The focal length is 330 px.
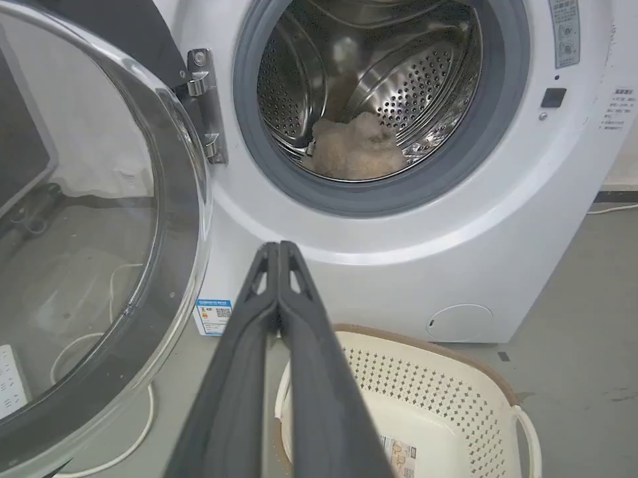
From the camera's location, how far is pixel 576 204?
1.523 feet

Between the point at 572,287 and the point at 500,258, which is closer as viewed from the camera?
the point at 500,258

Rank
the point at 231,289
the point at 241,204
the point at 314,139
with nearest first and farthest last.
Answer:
the point at 241,204 → the point at 231,289 → the point at 314,139

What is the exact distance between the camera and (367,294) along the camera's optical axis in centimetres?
57.5

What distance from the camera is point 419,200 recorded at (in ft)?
1.584

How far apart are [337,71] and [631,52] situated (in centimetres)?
49.8

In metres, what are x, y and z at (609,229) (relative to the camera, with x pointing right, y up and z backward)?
(0.844, 0.028, -1.000)

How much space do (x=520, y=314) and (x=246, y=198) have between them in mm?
517

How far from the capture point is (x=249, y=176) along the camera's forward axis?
454mm

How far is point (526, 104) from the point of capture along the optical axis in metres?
0.401

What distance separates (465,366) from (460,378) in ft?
0.090

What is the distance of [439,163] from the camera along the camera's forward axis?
0.480m

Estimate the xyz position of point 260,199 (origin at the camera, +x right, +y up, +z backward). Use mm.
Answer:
(-86, 58, -476)

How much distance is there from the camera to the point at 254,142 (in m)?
0.420

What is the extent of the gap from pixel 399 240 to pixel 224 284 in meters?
0.304

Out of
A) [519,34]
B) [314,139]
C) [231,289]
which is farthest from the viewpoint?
[314,139]

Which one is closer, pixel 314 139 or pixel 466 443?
pixel 466 443

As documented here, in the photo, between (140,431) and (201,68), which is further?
(140,431)

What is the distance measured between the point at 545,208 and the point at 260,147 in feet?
1.297

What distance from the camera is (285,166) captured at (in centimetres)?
44.7

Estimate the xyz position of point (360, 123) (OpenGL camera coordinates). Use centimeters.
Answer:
(7.2, 20.2, -57.5)

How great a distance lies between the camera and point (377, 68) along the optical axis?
28.16 inches

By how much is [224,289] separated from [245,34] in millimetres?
398
